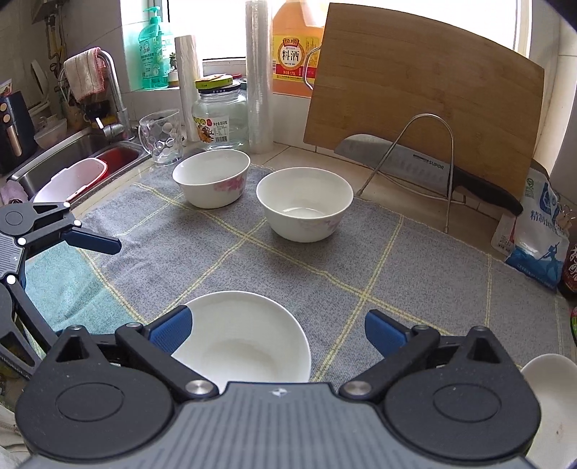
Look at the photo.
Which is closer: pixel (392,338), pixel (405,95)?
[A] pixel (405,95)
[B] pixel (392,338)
[B] pixel (392,338)
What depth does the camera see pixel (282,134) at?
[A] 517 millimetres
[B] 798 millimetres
[A] 517 millimetres
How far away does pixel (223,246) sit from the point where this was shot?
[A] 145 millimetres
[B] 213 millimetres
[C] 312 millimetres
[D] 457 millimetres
[C] 312 millimetres
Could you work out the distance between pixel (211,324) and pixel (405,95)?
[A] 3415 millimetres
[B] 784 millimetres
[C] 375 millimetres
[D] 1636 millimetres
[C] 375 millimetres
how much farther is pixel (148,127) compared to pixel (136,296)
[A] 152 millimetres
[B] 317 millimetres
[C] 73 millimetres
[A] 152 millimetres
